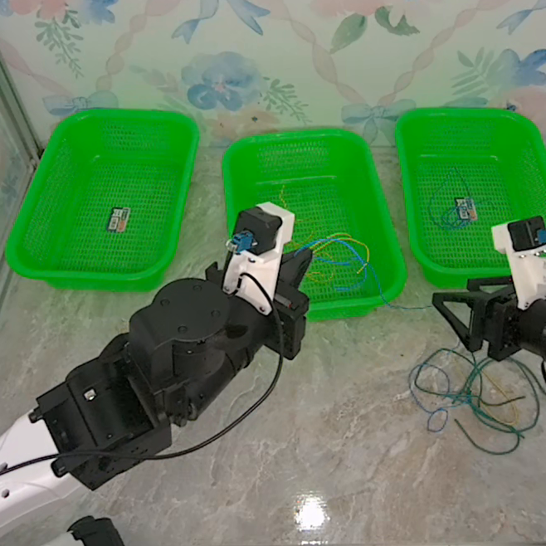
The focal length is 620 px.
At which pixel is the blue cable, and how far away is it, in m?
(443, 201), 1.155 m
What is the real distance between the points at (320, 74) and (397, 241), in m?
0.355
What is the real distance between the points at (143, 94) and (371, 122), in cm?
44.1
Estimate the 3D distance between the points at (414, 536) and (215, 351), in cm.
51.0
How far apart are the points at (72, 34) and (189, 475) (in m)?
0.742
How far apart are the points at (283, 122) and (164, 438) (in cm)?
83.0
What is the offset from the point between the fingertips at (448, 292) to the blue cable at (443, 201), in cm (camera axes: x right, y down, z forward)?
9.5, -11.8, 41.7
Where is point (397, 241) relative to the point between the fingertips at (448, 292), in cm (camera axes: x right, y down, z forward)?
-2.0, -4.9, 24.4
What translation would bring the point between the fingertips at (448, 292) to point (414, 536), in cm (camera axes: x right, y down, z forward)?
-2.8, 32.3, 6.3
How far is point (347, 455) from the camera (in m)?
0.865
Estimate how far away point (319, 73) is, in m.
1.133
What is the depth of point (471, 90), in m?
1.155
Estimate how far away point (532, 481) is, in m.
0.843
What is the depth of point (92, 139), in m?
1.172
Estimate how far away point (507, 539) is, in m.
0.801
